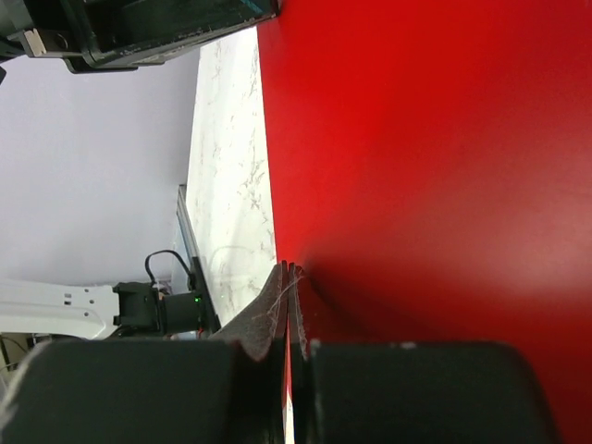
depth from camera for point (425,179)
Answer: About 91mm
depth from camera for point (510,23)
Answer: About 71mm
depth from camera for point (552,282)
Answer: About 65mm
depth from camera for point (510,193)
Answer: About 71mm
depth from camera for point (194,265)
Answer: About 633mm
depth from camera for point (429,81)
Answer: About 89mm
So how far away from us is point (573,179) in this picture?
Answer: About 62mm
